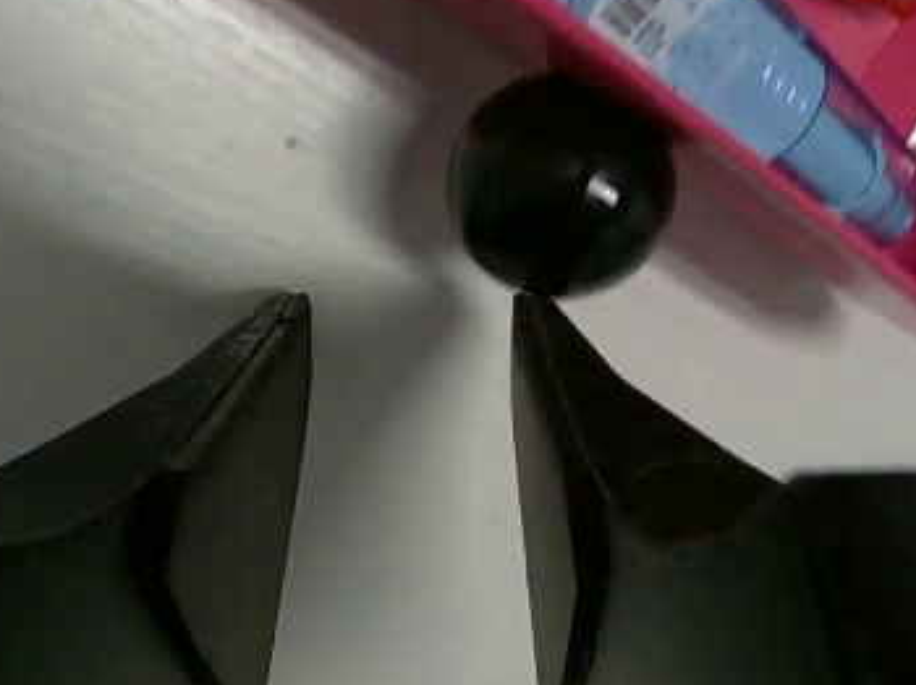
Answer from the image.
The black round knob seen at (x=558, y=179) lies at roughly 13.0cm from the camera.
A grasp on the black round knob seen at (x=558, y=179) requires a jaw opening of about 3.0cm.
